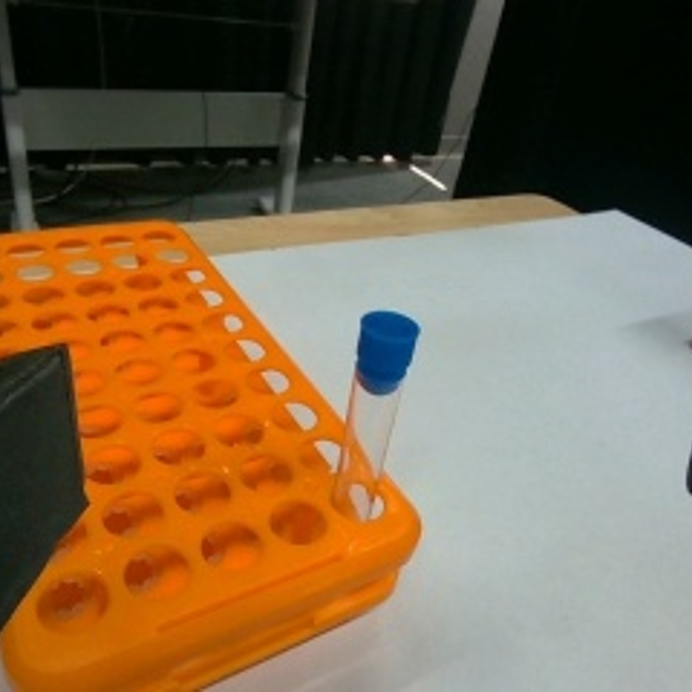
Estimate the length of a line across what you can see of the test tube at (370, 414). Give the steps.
Actual span ≈ 1.4 cm
Opposite edges: (347, 408), (392, 420)
Apparent span = √((392 - 347)² + (420 - 408)²) = 47 px
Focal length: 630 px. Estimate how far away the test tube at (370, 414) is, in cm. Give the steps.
Depth = focal length · actual span / apparent span = 630 · 1.4 / 47 = 18.8 cm
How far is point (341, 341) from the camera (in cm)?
37.2
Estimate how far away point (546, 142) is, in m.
1.41
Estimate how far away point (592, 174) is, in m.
1.32
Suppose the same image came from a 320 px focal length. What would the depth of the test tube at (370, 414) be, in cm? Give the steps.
Depth = focal length · actual span / apparent span = 320 · 1.4 / 47 = 9.5 cm
